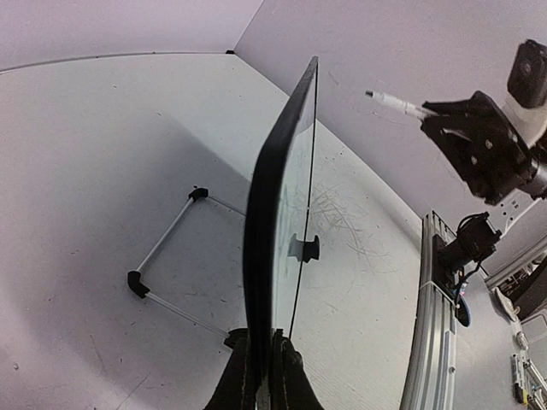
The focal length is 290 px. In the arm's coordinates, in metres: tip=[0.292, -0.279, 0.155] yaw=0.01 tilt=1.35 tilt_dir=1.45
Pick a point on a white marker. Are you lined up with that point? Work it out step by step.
White marker: pixel (411, 110)
Spot straight below the gripper: (168, 398)
Offset right in the image ≈ 0.092 m
Offset up in the image ≈ 0.166 m
Image right, in the arm's axes = (cos(yaw), sin(yaw)) = (cos(0.01), sin(0.01)) = (1.000, 0.010)
Image up, in the arm's axes = (-sin(yaw), cos(yaw)) = (-0.010, 1.000)
Move = offset right * image right + offset up * image up = 0.092 * (1.000, 0.010) + 0.166 * (-0.010, 1.000) = (0.090, 0.167) m
Target = tip + move = (0.292, -0.279) + (0.090, 0.167) = (0.382, -0.112) m
Distance to move = sqrt(0.090^2 + 0.167^2) = 0.190 m
Lined up (within 0.02 m)? 0.190 >= 0.02, so no
